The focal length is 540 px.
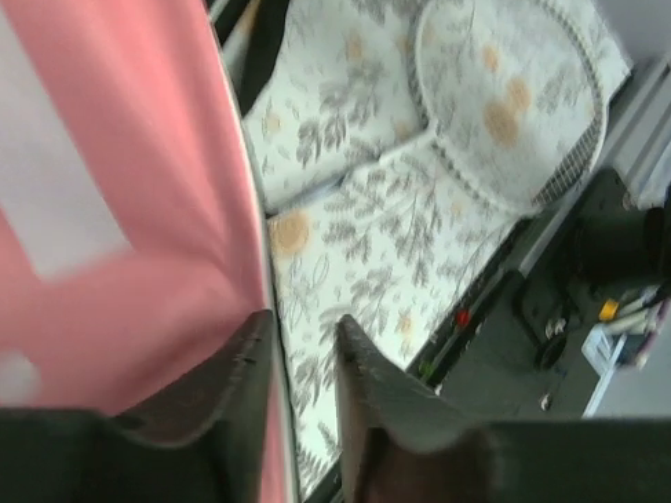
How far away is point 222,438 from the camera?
78 mm

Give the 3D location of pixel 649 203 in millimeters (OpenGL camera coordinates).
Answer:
(306, 47, -537)

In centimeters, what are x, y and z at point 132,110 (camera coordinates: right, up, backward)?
(-5.9, 4.1, -15.3)

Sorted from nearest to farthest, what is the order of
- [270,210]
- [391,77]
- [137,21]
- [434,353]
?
[137,21], [270,210], [434,353], [391,77]

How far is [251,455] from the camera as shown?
11.3 cm

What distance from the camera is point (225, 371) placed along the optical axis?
9.9 cm

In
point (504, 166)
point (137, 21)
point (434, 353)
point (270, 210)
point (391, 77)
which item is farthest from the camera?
point (504, 166)

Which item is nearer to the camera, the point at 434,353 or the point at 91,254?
the point at 91,254

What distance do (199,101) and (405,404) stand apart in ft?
0.349

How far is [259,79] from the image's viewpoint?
306 millimetres

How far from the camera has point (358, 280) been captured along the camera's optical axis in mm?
328

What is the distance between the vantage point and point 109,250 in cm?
16.1

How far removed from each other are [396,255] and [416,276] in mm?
21

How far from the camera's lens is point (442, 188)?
1.259 feet

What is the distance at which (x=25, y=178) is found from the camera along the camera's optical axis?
0.158 metres

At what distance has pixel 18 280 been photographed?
159 mm

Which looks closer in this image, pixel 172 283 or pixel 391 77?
pixel 172 283

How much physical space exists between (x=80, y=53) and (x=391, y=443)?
0.142 metres

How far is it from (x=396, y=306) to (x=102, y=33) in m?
0.239

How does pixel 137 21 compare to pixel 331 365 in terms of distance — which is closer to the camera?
pixel 137 21

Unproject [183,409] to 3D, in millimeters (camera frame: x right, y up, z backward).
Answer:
(-23, -24, -81)

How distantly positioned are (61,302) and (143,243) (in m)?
0.032
